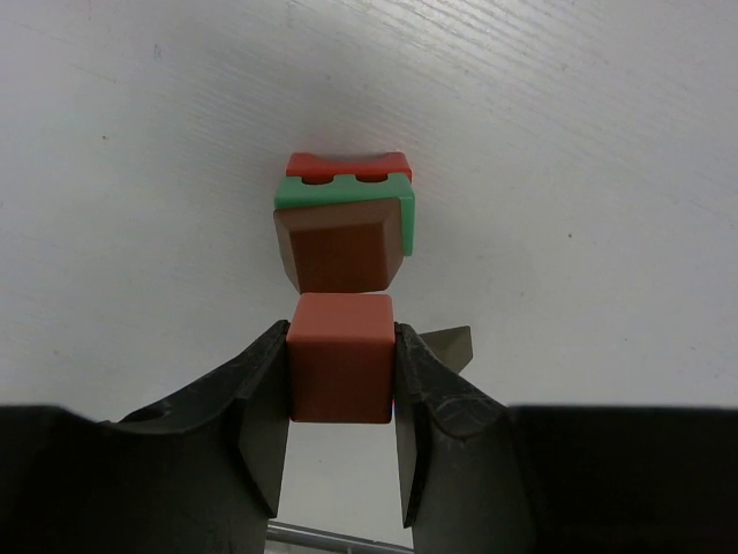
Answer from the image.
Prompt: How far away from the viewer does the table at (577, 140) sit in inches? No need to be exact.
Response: 9 inches, roughly.

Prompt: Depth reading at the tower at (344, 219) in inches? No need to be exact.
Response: Somewhere near 7 inches.

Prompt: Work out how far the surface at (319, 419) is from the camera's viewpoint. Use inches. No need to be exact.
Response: I'd estimate 5 inches.

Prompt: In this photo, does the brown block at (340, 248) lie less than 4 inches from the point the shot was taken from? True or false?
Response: False

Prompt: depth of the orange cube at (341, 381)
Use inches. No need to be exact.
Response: It's roughly 5 inches from the lens.

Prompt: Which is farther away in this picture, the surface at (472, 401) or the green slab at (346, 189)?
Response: The green slab at (346, 189), by depth.

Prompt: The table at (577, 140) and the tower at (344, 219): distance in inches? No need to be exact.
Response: Roughly 6 inches.

